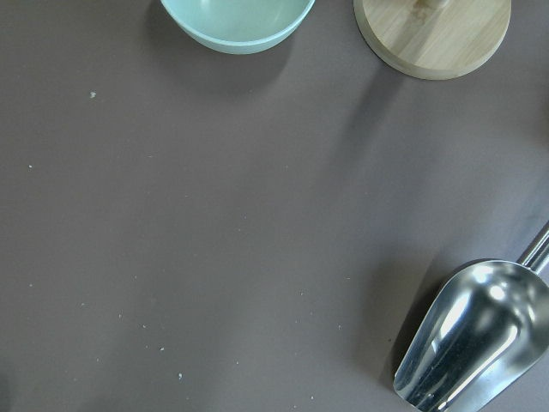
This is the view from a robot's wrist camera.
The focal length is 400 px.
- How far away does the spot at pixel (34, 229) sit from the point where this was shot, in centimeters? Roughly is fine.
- 34 centimeters.
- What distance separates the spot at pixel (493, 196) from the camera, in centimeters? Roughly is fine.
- 36 centimeters.
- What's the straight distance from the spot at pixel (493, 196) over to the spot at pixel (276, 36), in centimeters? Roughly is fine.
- 24 centimeters.
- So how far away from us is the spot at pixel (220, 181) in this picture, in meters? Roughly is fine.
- 0.35 meters.
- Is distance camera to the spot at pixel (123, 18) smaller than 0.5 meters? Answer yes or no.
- Yes.
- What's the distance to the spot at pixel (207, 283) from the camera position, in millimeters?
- 343 millimeters.
